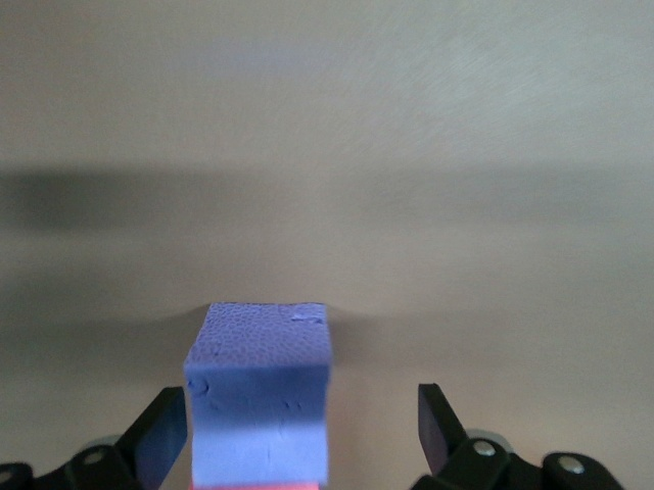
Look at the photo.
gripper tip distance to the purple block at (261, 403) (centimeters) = 2
